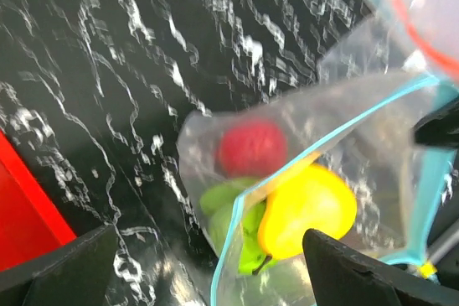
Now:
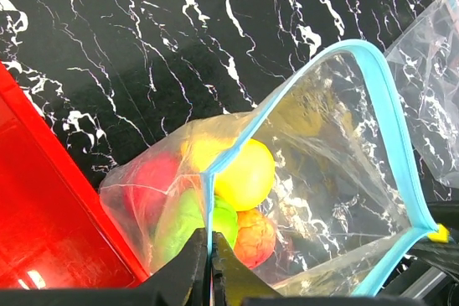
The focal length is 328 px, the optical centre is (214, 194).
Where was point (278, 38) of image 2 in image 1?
[221, 52]
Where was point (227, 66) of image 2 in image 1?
[172, 75]
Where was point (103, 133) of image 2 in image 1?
[52, 132]
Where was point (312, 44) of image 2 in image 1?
[253, 56]
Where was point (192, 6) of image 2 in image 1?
[139, 29]
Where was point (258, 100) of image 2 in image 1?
[203, 102]
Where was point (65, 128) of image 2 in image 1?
[16, 128]
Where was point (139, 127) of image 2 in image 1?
[87, 126]
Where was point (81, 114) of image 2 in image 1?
[33, 116]
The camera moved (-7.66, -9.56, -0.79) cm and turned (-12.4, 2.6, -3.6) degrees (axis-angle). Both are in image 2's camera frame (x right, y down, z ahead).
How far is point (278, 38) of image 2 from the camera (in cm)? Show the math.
Match in image 1: (221, 52)
Lens distortion: small
Without the rotation = (221, 52) rotated by (12.4, -2.6, 3.6) degrees = (219, -42)
Disparity in y = -42 - 38 = -80 px
Pixels from centre = -42 - 194 = -236 px
Depth = (focal length * move down - pixels from centre * move ahead) / disparity = (328 * (-9.56) - (-236) * (-0.79)) / (-80) = (-3135.68 - 186.44) / (-80) = -3322.12 / (-80) = 41.5 cm
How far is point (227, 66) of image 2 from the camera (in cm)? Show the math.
Match in image 1: (172, 75)
Lens distortion: small
Without the rotation = (172, 75) rotated by (12.4, -2.6, 3.6) degrees = (162, -18)
Disparity in y = -18 - 66 = -84 px
Pixels from centre = -18 - 194 = -212 px
Depth = (focal length * move down - pixels from centre * move ahead) / disparity = (328 * (-9.56) - (-212) * (-0.79)) / (-84) = (-3135.68 - 167.48) / (-84) = -3303.16 / (-84) = 39.3 cm
